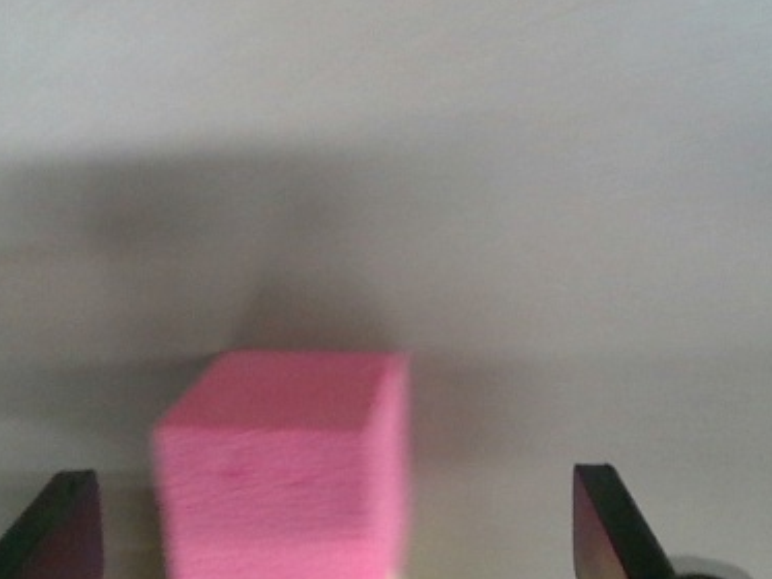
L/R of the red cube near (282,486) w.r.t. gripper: Left.
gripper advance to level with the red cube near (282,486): 45 mm.
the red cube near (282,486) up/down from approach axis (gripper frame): 24 mm down.
